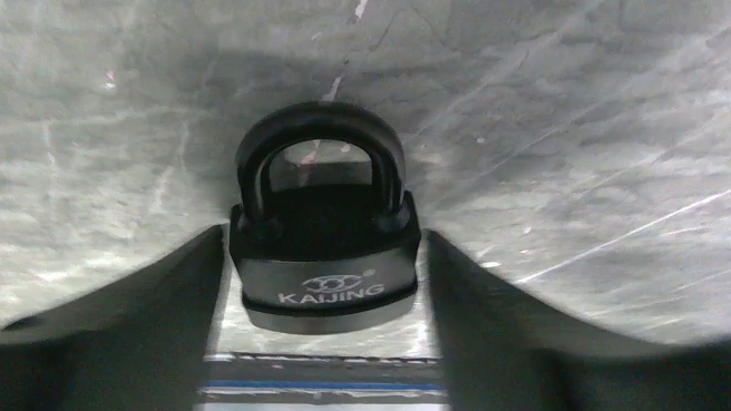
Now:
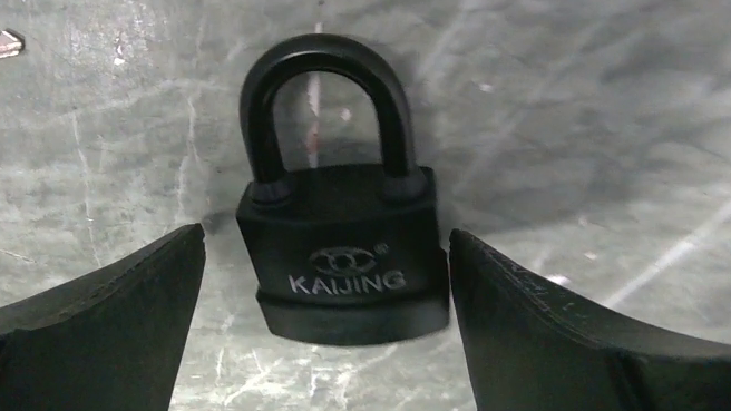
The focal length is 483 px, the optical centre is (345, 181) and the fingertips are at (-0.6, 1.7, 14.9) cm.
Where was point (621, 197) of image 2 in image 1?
[562, 218]
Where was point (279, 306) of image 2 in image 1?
[264, 312]
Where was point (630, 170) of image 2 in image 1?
[576, 202]
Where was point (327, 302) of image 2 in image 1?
[311, 307]
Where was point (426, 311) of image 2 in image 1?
[398, 305]
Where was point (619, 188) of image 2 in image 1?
[562, 213]
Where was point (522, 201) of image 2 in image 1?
[483, 216]
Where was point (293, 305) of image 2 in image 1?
[278, 310]
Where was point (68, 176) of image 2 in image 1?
[32, 172]
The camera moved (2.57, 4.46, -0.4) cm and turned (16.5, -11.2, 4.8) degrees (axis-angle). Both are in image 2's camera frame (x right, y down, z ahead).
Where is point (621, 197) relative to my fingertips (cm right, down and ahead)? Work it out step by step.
Match in image 1: (562, 218)
Lens distortion: small
Corrected for the turn = (562, 218) rotated by (-16.5, 11.2, -4.8) degrees = (718, 353)
Disparity in y = 353 - 197 = 156 px
Pixels from centre = 353 - 181 = 172 px
Depth = (focal length * move down - pixels from centre * move ahead) / disparity = (483 * 4.46 - 172 * (-0.4)) / 156 = (2154.18 - (-68.8)) / 156 = 2222.98 / 156 = 14.2 cm
Right of the camera = (x - centre x) * depth / focal length = (621 - 345) * 14.2 / 483 = 8.1 cm
Down from the camera = (y - centre y) * depth / focal length = (197 - 181) * 14.2 / 483 = 0.5 cm
Offset = (right, down, depth) - fingertips = (8.1, 0.5, 14.2) - (-0.6, 1.7, 14.9) = (8.7, -1.2, -0.7) cm
Would closing now pinch that exact spot? no
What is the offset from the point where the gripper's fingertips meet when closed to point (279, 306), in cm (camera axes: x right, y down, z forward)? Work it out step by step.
Match in image 1: (264, 312)
Lens distortion: small
Corrected for the turn = (264, 312) rotated by (-16.5, 11.2, -4.8) degrees = (374, 480)
Disparity in y = 480 - 306 = 174 px
Pixels from centre = 480 - 181 = 299 px
Depth = (focal length * move down - pixels from centre * move ahead) / disparity = (483 * 4.46 - 299 * (-0.4)) / 174 = (2154.18 - (-119.6)) / 174 = 2273.78 / 174 = 13.1 cm
Right of the camera = (x - centre x) * depth / focal length = (279 - 345) * 13.1 / 483 = -1.8 cm
Down from the camera = (y - centre y) * depth / focal length = (306 - 181) * 13.1 / 483 = 3.4 cm
Offset = (right, down, depth) - fingertips = (-1.8, 3.4, 13.1) - (-0.6, 1.7, 14.9) = (-1.2, 1.7, -1.8) cm
Would closing now pinch that exact spot? maybe
